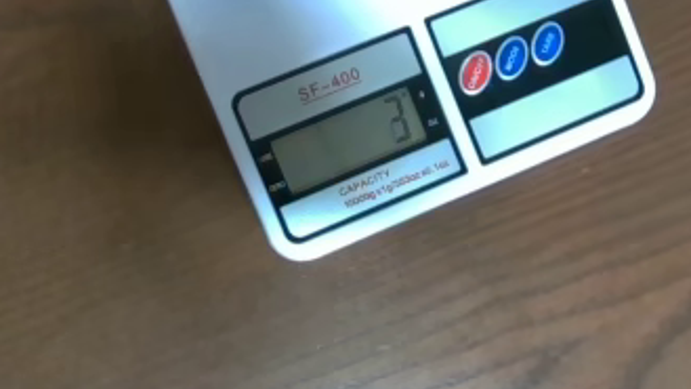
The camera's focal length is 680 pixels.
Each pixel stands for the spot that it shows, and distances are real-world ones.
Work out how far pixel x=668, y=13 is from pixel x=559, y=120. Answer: 7.1 cm
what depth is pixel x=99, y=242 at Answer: 24.3 cm
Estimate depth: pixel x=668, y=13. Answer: 26.8 cm
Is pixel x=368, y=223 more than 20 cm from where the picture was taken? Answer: yes
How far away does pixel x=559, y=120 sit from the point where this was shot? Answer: 24.4 cm
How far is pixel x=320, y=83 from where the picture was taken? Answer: 23.5 cm
